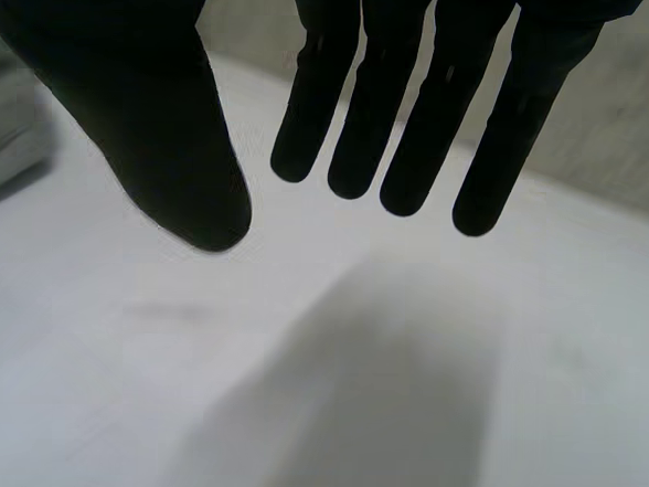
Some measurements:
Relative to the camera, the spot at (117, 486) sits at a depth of 13.4 centimeters.
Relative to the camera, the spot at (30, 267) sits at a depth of 20.1 centimeters.
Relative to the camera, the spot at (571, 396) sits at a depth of 21.6 centimeters.
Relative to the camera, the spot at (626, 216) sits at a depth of 52.7 centimeters.
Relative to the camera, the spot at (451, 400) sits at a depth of 19.6 centimeters.
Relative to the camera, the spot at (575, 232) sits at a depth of 42.5 centimeters.
